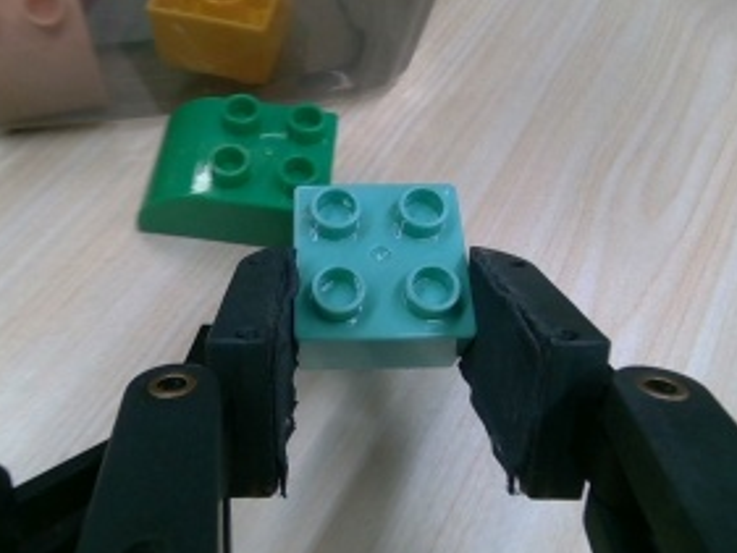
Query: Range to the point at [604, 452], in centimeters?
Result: 7.4 cm
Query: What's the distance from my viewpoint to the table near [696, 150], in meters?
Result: 0.187 m
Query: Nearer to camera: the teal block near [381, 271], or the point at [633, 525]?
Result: The point at [633, 525]
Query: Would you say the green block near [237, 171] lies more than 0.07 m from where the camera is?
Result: Yes
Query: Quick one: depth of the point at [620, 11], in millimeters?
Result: 217 mm
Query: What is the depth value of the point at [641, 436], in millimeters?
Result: 65 mm
